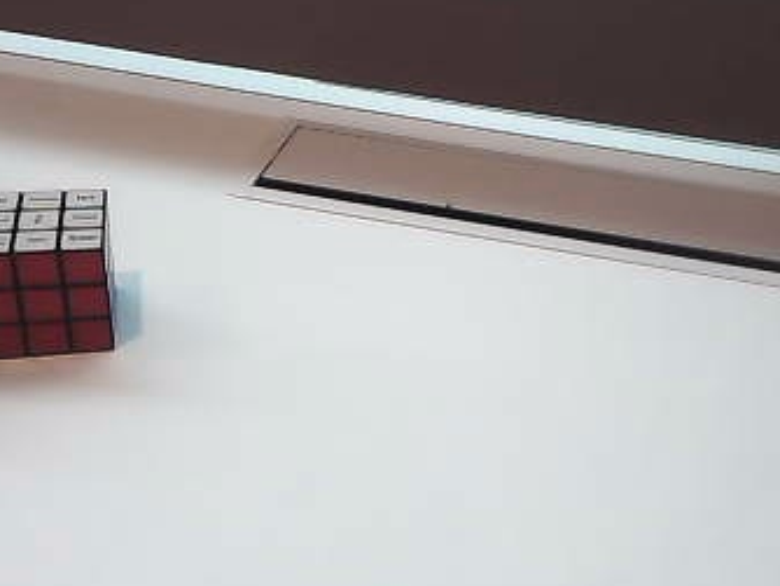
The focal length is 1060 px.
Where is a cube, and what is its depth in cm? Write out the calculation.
Location: (38, 243)
Edges: (35, 191), (45, 352)
Size in pixels = √((45 - 35)² + (352 - 191)²) = 161 px
Real size ≈ 7.6 cm
Distance from the camera = focal length · real size / size in pixels = 1060 · 7.6 / 161 = 50.0 cm
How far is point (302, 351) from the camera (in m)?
0.518
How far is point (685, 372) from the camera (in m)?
0.531
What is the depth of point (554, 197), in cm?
67.7
